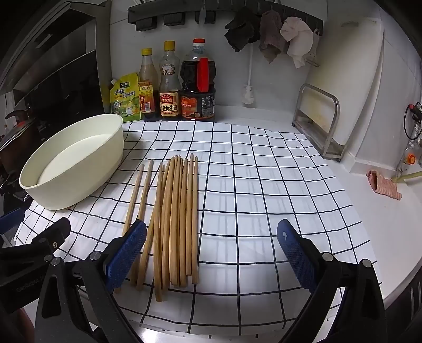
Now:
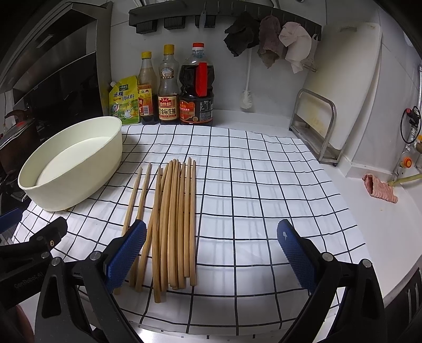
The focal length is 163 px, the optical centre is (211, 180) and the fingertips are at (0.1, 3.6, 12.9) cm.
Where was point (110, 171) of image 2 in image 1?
[112, 169]
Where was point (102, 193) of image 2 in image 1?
[104, 191]
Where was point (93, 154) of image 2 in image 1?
[94, 152]
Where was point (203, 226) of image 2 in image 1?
[205, 223]
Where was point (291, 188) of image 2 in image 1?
[294, 184]
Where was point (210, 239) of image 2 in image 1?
[212, 236]
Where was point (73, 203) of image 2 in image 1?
[75, 201]
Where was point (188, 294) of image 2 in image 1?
[190, 293]
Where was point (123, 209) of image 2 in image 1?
[124, 207]
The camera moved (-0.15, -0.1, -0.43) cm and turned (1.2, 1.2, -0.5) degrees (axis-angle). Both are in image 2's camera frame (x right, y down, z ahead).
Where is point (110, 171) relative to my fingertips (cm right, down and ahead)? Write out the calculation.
Same point in image 1: (112, 169)
Lens distortion: too large to triangulate
Depth by eye ≈ 26.5 cm
Right of the camera ≈ -19.2 cm
Down from the camera ≈ -1.6 cm
Offset = (right, down, depth) - fingertips = (-19.2, -1.6, 26.5) - (0.1, 3.6, 12.9) = (-19.3, -5.2, 13.6) cm
Between the fingers? no
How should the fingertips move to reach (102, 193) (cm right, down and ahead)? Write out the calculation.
Same point in image 1: (104, 191)
Lens distortion: too large to triangulate
Depth by eye ≈ 24.9 cm
Right of the camera ≈ -20.1 cm
Down from the camera ≈ 2.5 cm
Offset = (right, down, depth) - fingertips = (-20.1, 2.5, 24.9) - (0.1, 3.6, 12.9) = (-20.2, -1.1, 12.0) cm
Between the fingers? no
